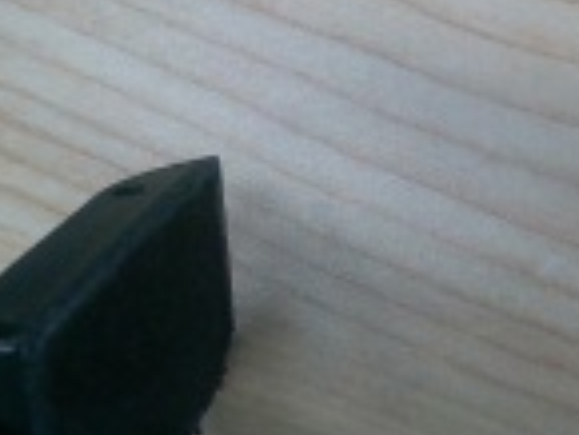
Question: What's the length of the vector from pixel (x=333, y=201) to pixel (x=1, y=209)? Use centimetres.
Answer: Roughly 4.3 cm.

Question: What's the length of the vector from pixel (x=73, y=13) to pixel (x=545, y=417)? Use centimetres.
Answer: Roughly 8.7 cm.

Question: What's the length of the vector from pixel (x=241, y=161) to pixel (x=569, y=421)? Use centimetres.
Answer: Roughly 5.3 cm.

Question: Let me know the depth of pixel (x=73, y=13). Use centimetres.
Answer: The camera is 13.4 cm from pixel (x=73, y=13).

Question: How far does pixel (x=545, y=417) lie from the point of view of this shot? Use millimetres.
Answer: Maybe 96 mm.

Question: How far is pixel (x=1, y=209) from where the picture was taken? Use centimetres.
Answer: Close to 12.3 cm.

